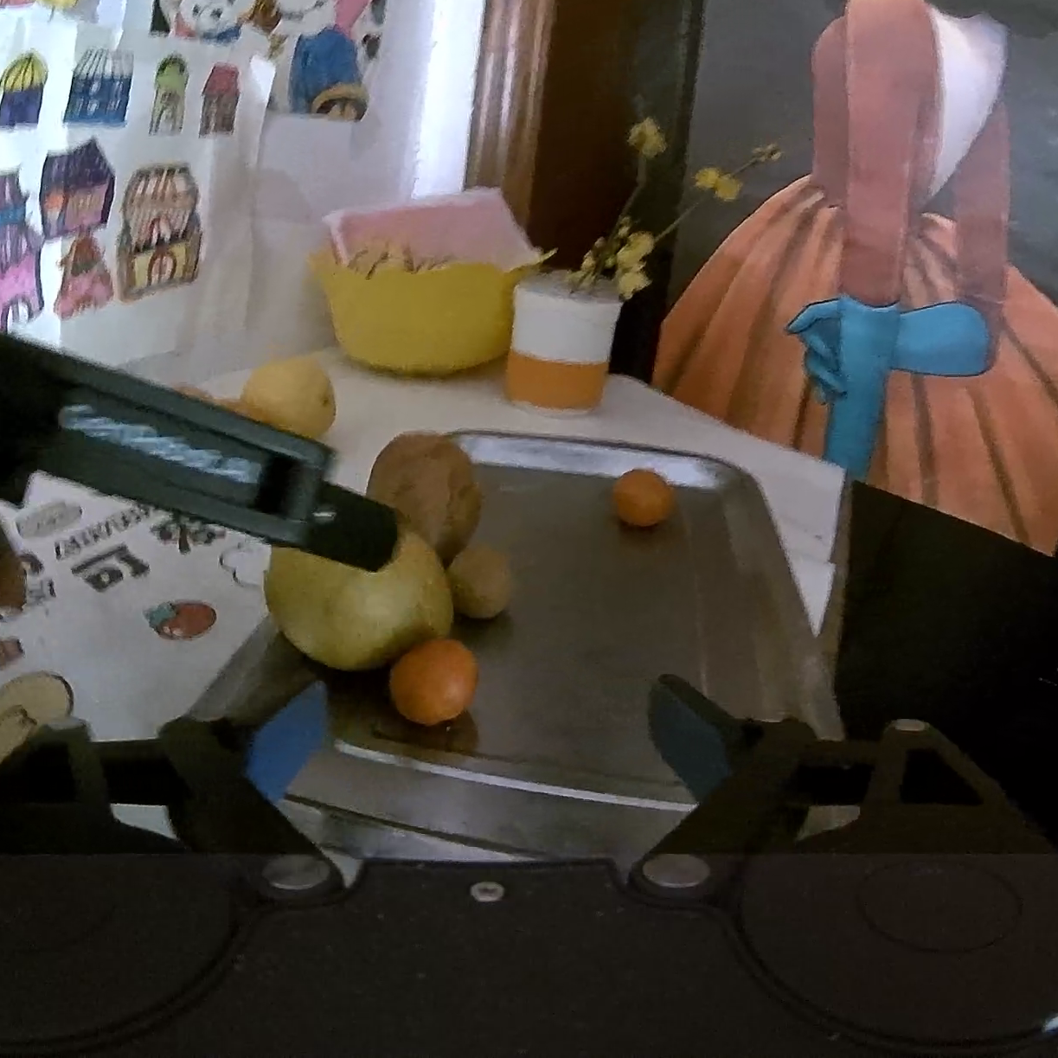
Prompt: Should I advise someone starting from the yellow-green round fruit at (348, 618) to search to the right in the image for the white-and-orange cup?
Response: yes

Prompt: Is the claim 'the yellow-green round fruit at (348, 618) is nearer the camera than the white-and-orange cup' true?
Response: yes

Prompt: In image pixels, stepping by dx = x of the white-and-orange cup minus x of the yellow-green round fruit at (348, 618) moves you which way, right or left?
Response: right

